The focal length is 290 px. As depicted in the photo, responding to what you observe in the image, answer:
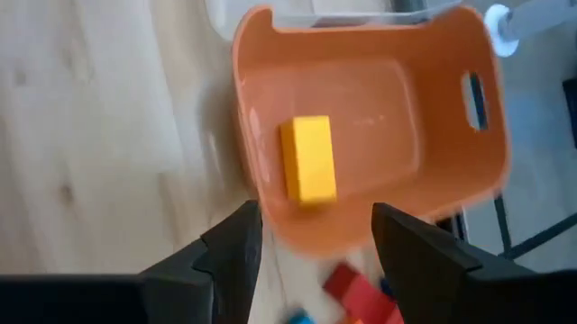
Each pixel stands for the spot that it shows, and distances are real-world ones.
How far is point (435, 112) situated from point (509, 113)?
189.0 centimetres

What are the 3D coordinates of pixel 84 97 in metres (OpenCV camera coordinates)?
(-0.135, -0.043, 0.188)

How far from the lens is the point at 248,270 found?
0.286ft

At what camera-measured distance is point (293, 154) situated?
22.1 centimetres

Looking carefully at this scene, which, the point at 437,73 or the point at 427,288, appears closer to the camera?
the point at 427,288

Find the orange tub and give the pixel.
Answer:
[261, 194]

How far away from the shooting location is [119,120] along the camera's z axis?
0.195 metres

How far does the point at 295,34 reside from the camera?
191mm

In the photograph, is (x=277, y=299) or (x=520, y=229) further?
(x=520, y=229)

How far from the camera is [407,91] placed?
0.283 meters

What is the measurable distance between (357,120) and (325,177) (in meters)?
0.072

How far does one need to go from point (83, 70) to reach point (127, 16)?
1.89 inches

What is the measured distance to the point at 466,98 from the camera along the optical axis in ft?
0.790

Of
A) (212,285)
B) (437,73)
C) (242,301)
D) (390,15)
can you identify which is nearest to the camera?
(212,285)

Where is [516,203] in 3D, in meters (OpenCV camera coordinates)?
(1.332, 0.239, 1.714)

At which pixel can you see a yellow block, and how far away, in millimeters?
(307, 157), 220 millimeters

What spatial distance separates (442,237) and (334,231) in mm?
119

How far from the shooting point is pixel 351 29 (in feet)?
0.674

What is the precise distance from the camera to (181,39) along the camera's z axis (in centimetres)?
21.2
